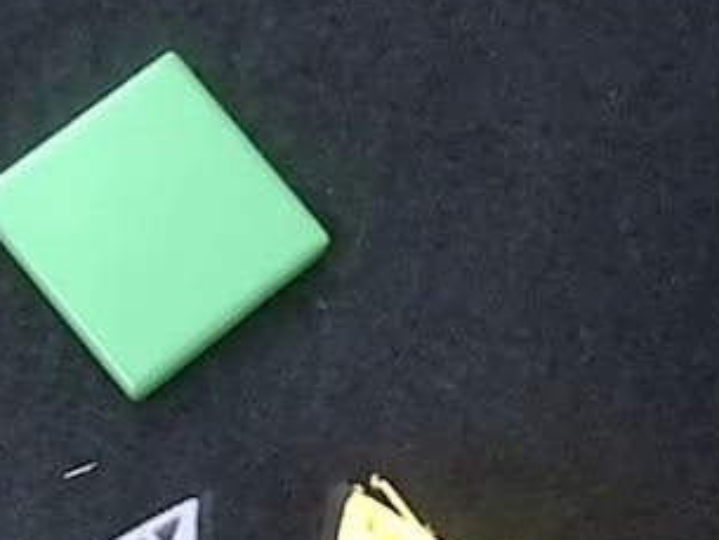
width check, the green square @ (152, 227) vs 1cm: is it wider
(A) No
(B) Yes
(B)
